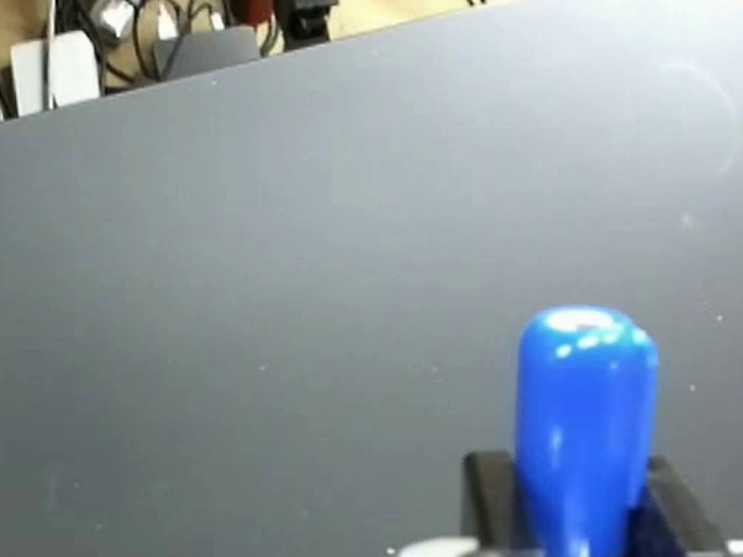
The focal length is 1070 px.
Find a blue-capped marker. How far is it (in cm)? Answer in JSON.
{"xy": [588, 352], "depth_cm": 14.8}
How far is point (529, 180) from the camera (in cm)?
45.4
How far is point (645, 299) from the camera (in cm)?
45.2
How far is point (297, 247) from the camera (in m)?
0.431
